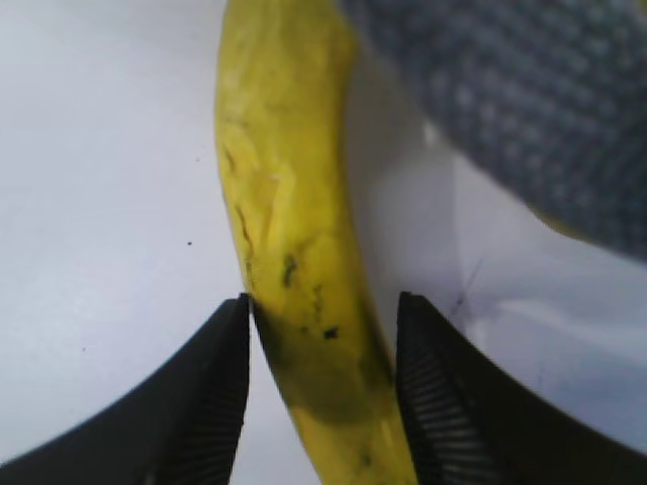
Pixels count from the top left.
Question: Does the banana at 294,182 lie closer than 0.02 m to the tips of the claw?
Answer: No

